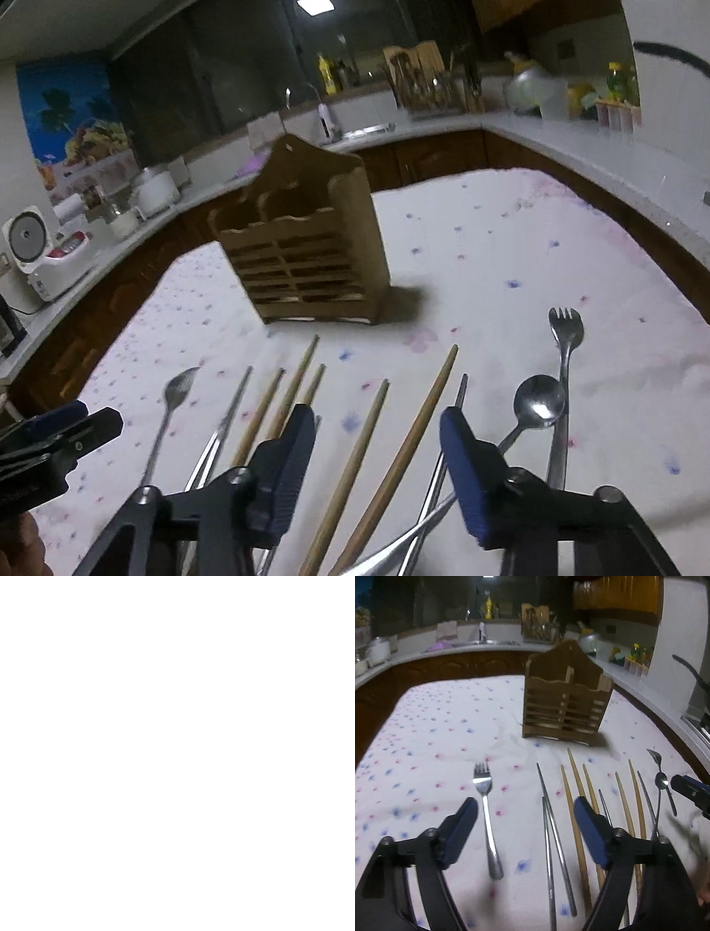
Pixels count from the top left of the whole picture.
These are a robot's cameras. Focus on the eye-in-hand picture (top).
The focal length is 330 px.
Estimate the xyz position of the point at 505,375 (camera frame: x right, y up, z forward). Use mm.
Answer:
(107, -60, 213)

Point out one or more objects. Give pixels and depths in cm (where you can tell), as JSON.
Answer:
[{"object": "rice cooker", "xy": [40, 260]}, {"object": "spoon", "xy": [537, 405], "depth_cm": 17.3}]

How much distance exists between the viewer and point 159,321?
1.540ft

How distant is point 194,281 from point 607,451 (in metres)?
0.627

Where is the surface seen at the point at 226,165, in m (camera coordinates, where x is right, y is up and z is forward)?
(-0.796, 0.782, 1.869)

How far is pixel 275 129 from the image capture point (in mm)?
1709

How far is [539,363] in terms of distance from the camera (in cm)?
21.1

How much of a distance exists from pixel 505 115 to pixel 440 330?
1.341 meters

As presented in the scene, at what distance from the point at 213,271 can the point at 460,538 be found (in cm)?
56.9

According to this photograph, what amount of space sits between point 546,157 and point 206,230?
1.454m

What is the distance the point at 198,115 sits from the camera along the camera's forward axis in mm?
1854

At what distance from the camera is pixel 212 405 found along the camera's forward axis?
27.5 centimetres

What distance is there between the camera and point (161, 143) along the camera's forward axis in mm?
1951

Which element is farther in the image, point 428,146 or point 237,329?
point 428,146

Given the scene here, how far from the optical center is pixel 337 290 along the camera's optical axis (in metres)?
0.303

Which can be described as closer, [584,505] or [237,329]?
[584,505]

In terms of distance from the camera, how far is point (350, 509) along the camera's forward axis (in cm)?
16.4

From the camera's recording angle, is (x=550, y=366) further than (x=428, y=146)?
No
